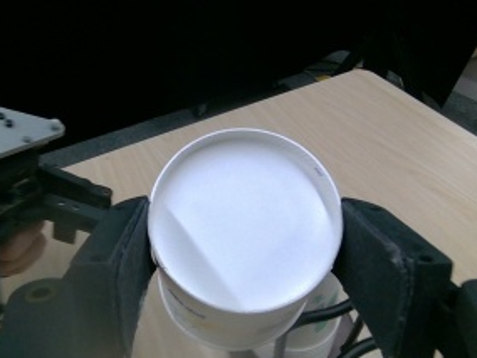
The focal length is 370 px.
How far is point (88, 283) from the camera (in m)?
0.067
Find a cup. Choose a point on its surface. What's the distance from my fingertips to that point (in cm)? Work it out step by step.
Where the fingertips would meet: at (239, 222), depth ~ 11.2 cm
Cup: at (244, 215), depth ~ 9.0 cm
Forward = object depth - fingertip depth = 9.0 - 11.2 = -2.2 cm
Right of the fingertips ~ -0.1 cm
Down from the fingertips ~ -0.3 cm
Distance = sqrt(forward**2 + right**2 + down**2) = sqrt((-2.2)**2 + (-0.1)**2 + (-0.3)**2) = 2.2 cm
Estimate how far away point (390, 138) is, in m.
0.472
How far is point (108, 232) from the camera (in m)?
0.080
